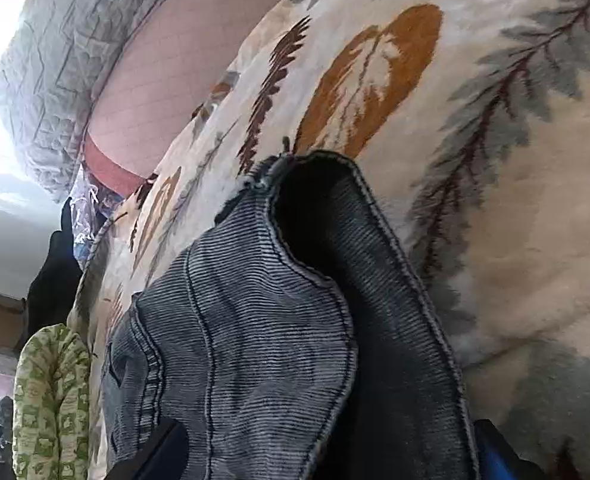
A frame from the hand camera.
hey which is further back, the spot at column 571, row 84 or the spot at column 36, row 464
spot at column 36, row 464
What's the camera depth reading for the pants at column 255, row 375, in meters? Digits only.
0.129
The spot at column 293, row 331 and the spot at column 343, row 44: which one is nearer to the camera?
spot at column 293, row 331
